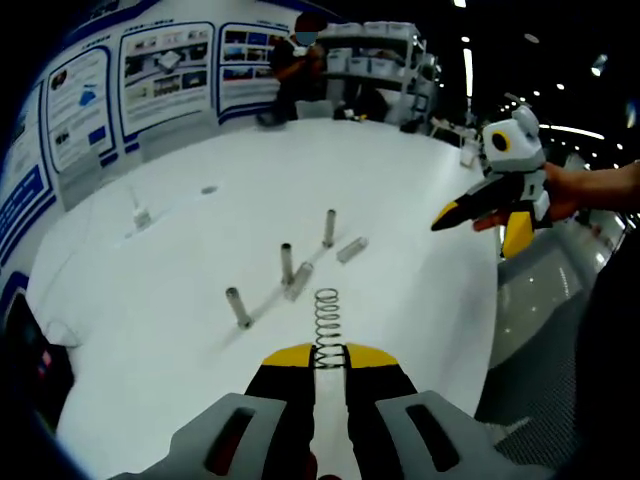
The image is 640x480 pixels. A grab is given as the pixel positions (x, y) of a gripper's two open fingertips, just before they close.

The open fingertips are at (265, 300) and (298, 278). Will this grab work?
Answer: No

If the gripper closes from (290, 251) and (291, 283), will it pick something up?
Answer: Yes

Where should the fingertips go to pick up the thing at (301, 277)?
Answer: [[278, 250], [311, 277]]

